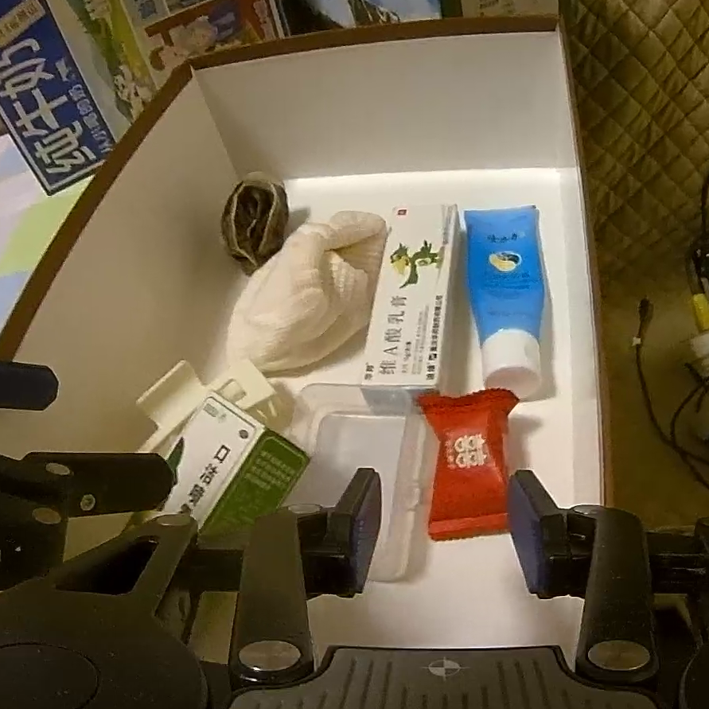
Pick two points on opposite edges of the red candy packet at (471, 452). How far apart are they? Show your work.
Real size: about 6.3 cm
Opposite edges: (467, 394), (478, 534)
Size in the image = sqrt((478 - 467)^2 + (534 - 394)^2) = 140 px
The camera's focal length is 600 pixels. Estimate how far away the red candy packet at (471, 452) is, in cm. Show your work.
Distance from the camera = focal length * real size / size in the image = 600 * 6.3 / 140 = 27.0 cm
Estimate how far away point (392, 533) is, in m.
0.265
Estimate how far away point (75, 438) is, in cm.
25.4
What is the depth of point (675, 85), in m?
0.537
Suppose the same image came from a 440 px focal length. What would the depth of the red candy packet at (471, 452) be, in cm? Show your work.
Distance from the camera = focal length * real size / size in the image = 440 * 6.3 / 140 = 19.8 cm
